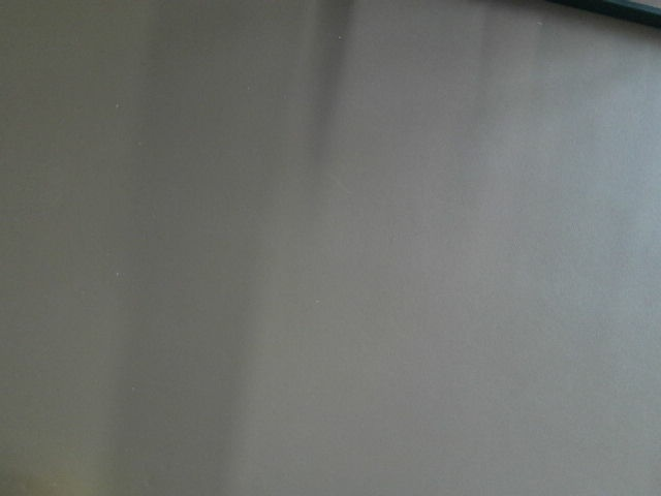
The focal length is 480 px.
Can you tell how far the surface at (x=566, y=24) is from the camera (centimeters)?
34.9 cm
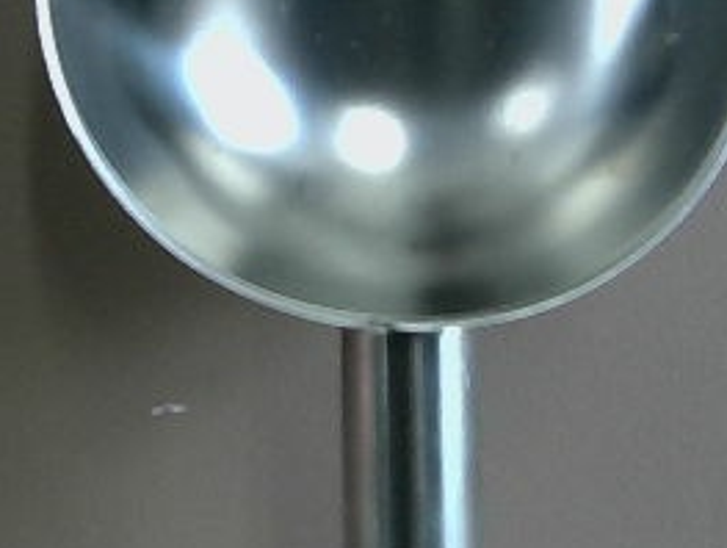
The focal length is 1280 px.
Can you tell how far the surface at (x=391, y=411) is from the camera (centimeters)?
21.0 cm
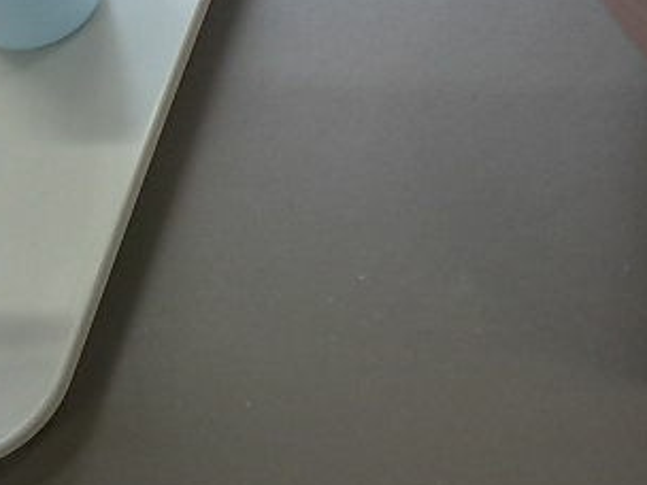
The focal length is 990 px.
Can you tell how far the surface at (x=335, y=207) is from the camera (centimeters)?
31.9 cm
